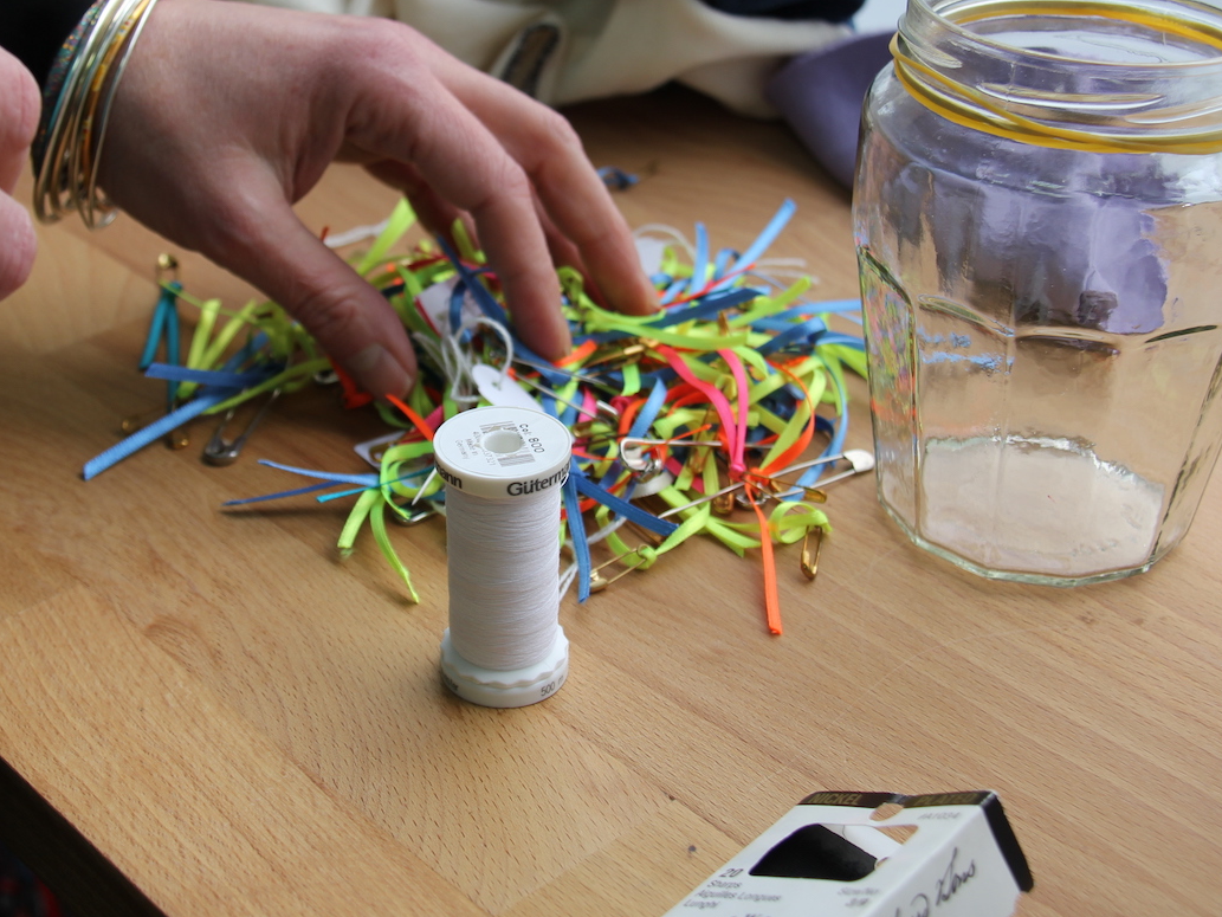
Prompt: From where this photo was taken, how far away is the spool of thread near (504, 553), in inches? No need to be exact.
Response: 14 in

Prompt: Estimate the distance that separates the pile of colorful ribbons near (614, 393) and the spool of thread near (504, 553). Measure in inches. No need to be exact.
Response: 5 in

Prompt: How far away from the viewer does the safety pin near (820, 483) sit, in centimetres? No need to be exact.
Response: 43 cm

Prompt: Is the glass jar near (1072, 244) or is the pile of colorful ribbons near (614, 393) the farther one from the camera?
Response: the pile of colorful ribbons

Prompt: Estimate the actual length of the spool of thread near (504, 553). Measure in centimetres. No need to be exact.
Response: 6 cm

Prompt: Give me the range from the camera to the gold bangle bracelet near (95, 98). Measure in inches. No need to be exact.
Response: 18 in

